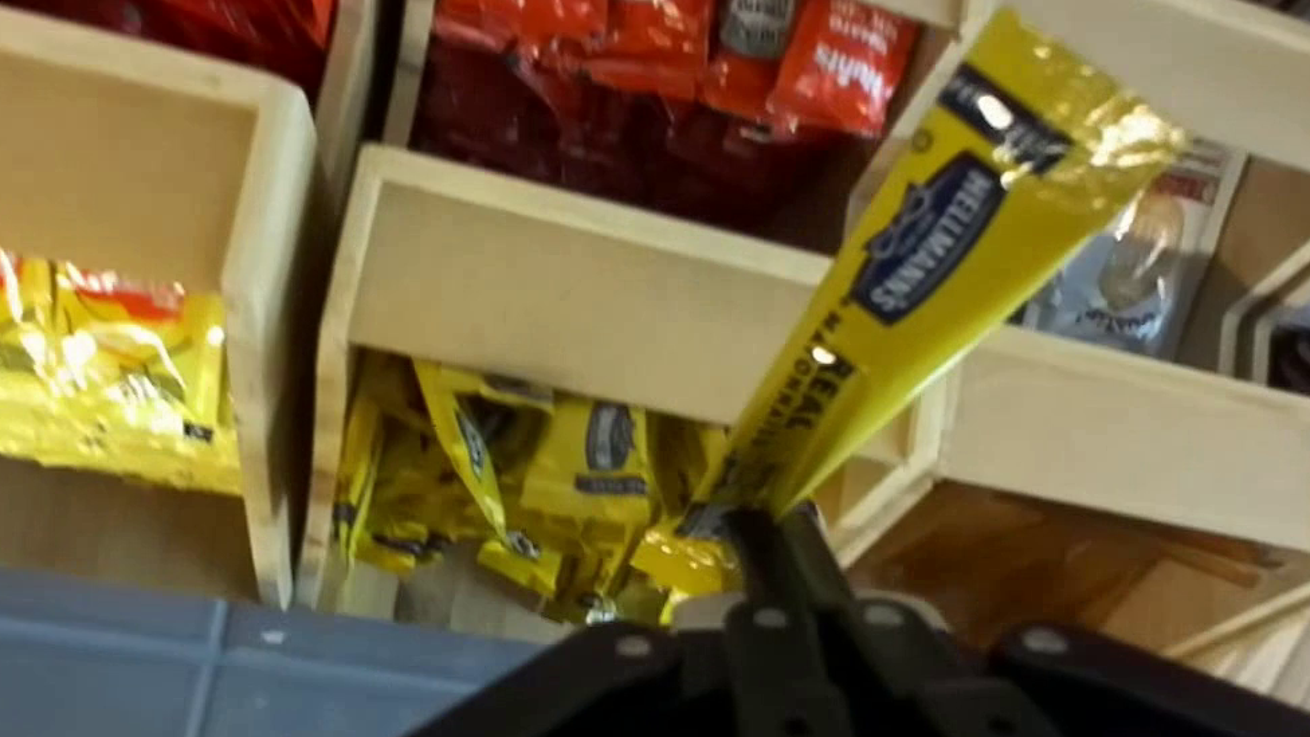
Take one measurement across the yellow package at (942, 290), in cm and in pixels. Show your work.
True size ≈ 7.5 cm
Edge pixels: (792, 506), (1096, 71)
Apparent size = √((1096 − 792)² + (506 − 71)²) = 531 px
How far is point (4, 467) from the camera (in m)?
0.332
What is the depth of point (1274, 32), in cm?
33.0
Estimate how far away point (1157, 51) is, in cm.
32.1
